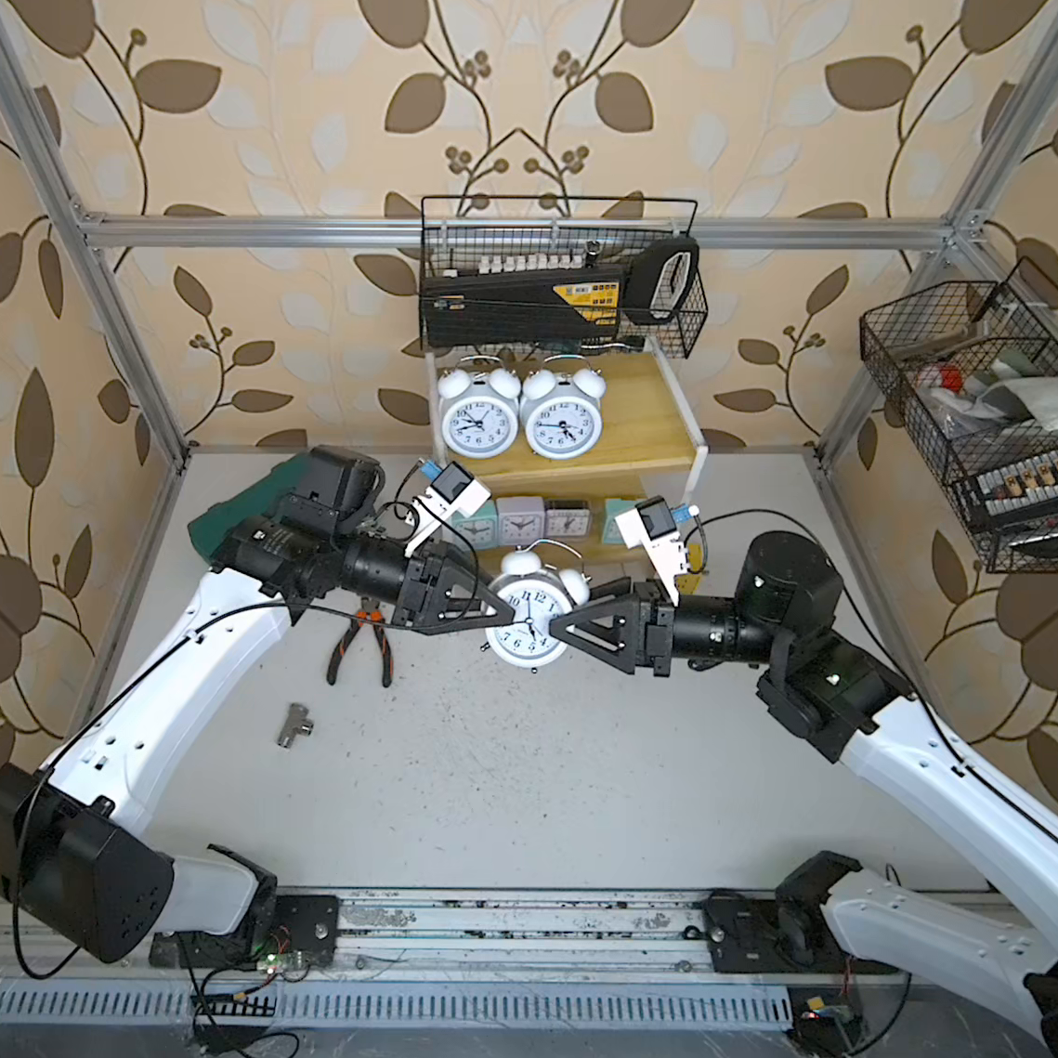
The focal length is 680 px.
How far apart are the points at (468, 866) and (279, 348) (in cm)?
80.4
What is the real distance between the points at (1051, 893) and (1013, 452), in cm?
47.8
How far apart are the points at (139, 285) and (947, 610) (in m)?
1.266
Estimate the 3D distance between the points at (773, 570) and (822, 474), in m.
0.831
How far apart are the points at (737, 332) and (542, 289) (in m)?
0.395
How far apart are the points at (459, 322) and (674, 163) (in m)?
0.350
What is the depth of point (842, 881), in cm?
64.9
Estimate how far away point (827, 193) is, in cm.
90.9
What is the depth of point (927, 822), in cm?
48.7
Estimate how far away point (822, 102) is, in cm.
82.6
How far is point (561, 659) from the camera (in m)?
0.607
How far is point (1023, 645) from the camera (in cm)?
84.9
